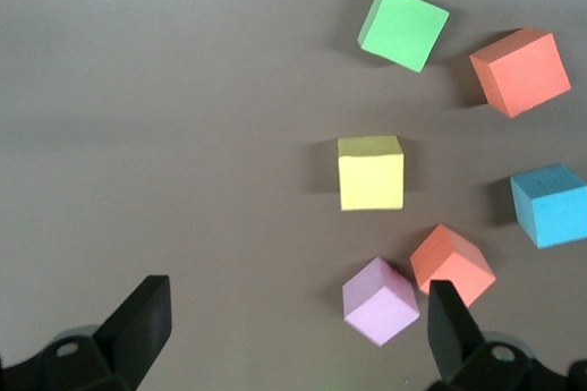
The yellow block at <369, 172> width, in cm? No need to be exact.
6 centimetres
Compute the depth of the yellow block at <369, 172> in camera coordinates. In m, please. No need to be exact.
0.44 metres
